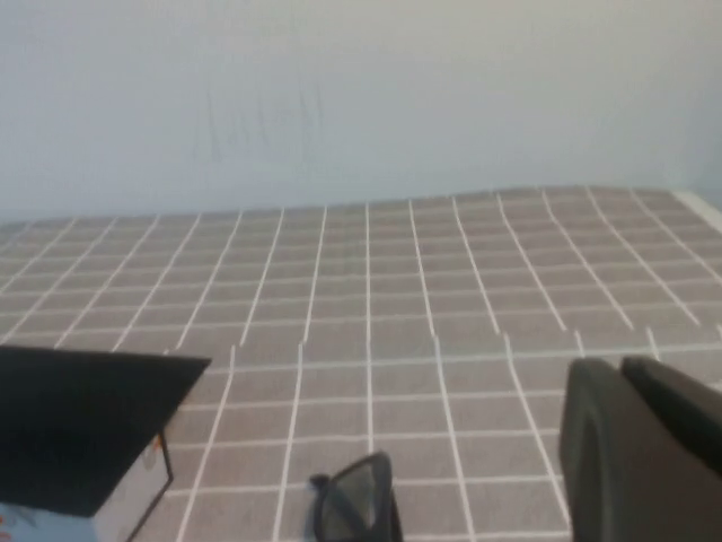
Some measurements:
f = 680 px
[request] Guess how far the spot at pixel (229, 312) is from the lens.
[reply] Around 22.1 inches.
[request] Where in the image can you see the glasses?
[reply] Not visible.
[request] Give the pixel coordinates of the pale wall.
[reply] (361, 90)
[request] Find which of the spot at pixel (257, 262) and the spot at pixel (316, 388) lies farther from the camera.
[reply] The spot at pixel (257, 262).
